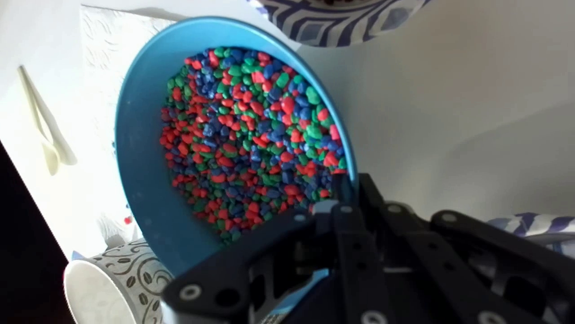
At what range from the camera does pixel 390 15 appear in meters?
0.168

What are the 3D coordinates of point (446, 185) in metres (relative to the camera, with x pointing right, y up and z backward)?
(0.101, -0.014, -0.212)

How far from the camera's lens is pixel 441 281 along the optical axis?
0.083 m

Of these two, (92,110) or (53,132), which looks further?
(53,132)

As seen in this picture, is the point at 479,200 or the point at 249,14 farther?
the point at 249,14

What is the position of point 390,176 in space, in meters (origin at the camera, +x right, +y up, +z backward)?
(0.069, -0.009, -0.228)

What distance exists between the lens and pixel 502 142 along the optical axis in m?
0.191

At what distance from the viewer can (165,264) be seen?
23.6 cm

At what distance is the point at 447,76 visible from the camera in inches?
7.71

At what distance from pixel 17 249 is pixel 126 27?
446mm

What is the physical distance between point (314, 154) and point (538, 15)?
13.5cm

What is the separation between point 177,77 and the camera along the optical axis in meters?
0.229

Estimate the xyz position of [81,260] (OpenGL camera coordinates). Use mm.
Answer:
(-147, -69, -232)

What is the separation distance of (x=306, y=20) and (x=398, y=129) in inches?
3.57

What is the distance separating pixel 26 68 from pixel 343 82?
1.385ft

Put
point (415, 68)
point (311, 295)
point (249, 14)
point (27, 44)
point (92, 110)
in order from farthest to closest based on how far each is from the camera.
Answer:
1. point (27, 44)
2. point (92, 110)
3. point (249, 14)
4. point (415, 68)
5. point (311, 295)

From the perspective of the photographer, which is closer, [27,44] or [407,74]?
[407,74]

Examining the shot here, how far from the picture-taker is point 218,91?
21.5cm

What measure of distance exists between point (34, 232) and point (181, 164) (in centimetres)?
44.7

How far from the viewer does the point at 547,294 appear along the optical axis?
0.094 metres

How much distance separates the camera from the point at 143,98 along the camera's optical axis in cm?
23.1

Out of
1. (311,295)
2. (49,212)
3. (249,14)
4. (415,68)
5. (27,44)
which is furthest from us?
(49,212)

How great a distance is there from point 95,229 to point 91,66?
0.216 metres
